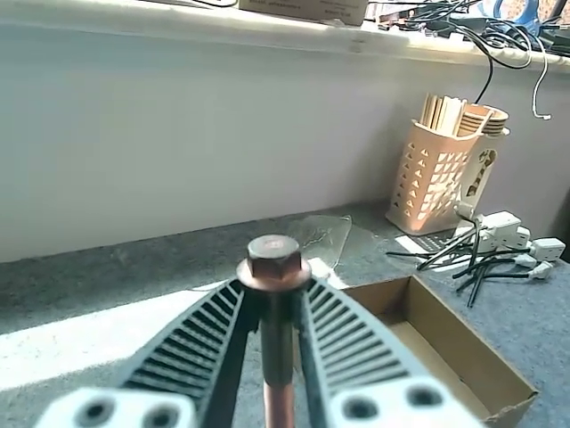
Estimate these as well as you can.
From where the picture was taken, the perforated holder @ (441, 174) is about 56.7 cm away.
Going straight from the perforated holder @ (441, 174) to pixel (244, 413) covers 41.3 cm.
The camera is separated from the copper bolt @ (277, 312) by 11.7 cm.
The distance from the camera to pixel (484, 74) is 68.3 cm.
